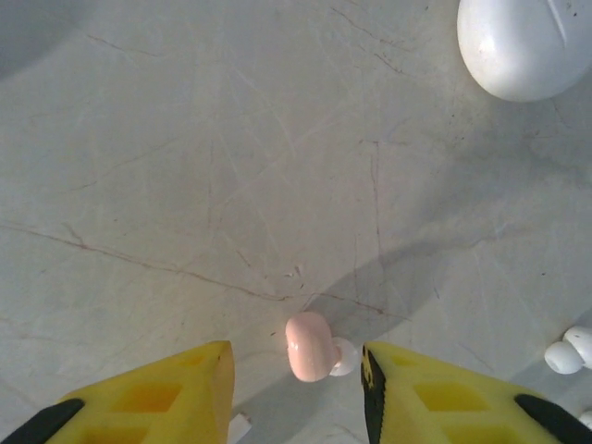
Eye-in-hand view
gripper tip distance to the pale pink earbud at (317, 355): 2 centimeters
